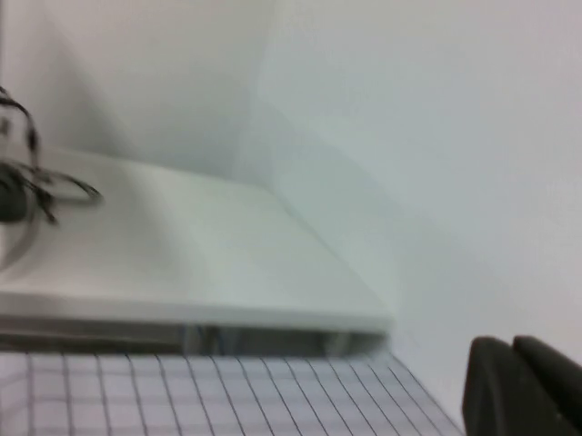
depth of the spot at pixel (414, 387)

approximately 79.5 centimeters

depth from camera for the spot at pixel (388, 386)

approximately 77.6 centimeters

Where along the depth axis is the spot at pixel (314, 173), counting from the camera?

approximately 116.6 centimeters

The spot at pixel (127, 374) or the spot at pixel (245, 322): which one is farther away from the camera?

the spot at pixel (245, 322)

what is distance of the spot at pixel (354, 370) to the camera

approximately 78.5 centimeters

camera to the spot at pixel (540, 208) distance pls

approximately 68.4 centimeters

